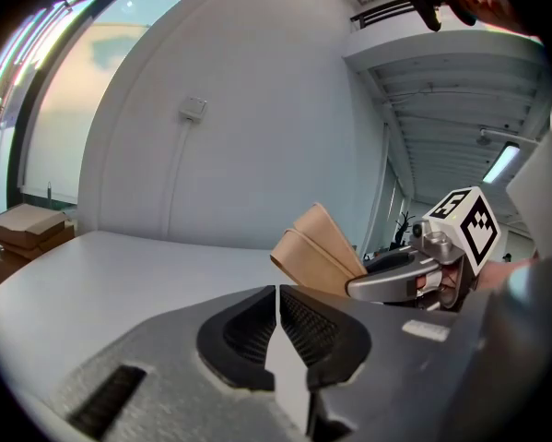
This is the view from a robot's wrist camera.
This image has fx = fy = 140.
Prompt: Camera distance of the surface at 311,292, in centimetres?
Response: 9.4

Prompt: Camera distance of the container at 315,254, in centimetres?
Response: 14.3

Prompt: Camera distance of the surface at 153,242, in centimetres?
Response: 37.6

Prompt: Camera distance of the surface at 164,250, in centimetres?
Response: 35.8

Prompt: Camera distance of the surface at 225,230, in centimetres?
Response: 57.8

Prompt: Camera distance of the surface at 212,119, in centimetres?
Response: 43.9

